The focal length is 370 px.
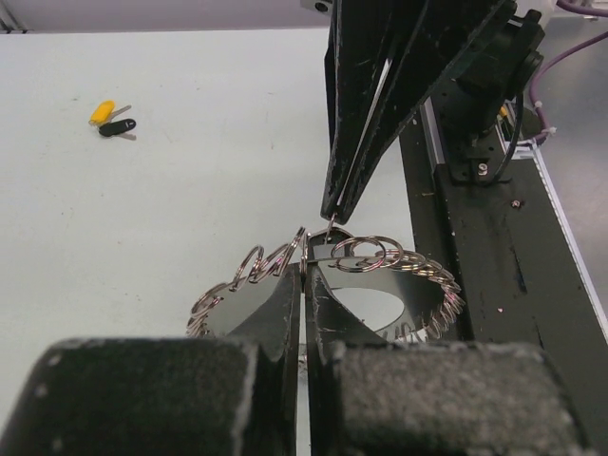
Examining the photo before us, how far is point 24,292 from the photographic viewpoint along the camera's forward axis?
385 mm

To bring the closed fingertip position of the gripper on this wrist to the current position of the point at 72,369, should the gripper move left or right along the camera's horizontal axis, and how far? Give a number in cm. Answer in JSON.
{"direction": "left", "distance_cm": 2.0}

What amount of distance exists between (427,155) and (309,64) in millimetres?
243

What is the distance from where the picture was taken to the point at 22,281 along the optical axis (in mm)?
391

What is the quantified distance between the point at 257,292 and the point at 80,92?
1.827ft

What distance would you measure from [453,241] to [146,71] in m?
0.519

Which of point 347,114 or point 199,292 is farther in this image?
point 199,292

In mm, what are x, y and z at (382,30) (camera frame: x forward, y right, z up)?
(111, 23, 61)

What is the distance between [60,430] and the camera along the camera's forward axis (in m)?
0.030

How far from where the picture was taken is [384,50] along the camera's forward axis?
0.116 m

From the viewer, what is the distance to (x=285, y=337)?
0.080 meters

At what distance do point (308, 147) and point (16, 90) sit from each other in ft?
1.527

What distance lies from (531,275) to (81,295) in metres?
0.461

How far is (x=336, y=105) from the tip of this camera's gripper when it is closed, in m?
0.066

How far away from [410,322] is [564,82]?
1.706 ft

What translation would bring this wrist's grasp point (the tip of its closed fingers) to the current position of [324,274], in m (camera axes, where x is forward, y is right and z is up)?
(0.008, 0.009, -0.001)

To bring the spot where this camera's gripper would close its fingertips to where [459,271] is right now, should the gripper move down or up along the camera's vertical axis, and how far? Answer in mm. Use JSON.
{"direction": "down", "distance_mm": 24}

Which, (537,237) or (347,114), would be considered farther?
(537,237)

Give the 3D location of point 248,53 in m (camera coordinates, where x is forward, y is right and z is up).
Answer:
(0.595, -0.095, 0.285)

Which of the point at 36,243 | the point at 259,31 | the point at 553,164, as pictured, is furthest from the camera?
the point at 259,31

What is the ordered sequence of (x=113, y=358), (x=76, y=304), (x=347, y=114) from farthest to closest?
(x=76, y=304) > (x=347, y=114) > (x=113, y=358)

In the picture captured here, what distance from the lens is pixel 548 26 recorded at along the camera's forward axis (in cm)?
59.7

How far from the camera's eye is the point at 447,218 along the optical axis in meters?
0.412

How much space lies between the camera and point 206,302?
18.2cm

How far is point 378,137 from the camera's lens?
0.437 ft

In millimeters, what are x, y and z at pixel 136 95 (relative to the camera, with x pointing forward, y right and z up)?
(550, -255, 202)

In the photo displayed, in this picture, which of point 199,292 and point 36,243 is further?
point 36,243
